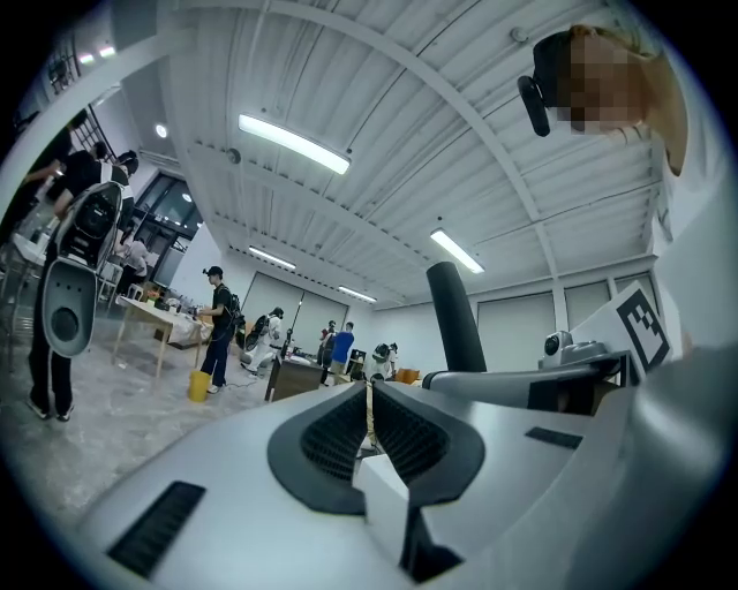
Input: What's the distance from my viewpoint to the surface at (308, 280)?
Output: 5.2 m
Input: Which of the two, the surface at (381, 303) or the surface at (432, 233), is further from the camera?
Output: the surface at (381, 303)
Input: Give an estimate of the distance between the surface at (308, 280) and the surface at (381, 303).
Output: 2.5 m
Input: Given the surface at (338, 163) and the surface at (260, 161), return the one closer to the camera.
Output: the surface at (338, 163)
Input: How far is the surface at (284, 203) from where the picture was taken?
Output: 2.5 m
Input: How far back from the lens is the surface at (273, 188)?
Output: 2.0 m
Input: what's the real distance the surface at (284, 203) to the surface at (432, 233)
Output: 2.4 m
